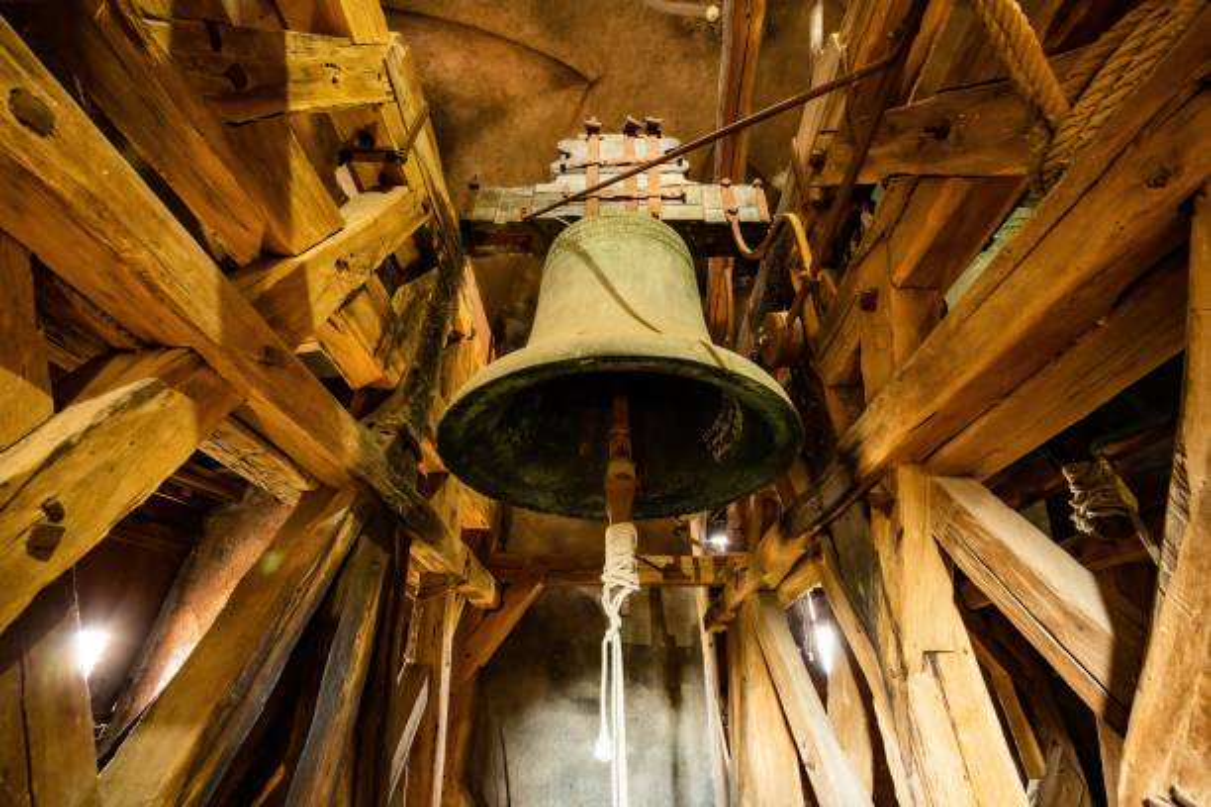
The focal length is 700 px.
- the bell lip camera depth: 1.84 m
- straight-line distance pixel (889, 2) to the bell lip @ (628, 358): 1.58 m
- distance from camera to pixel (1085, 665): 1.46 m
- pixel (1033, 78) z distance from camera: 1.53 m
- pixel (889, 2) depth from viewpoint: 2.33 m
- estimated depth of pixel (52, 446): 1.24 m
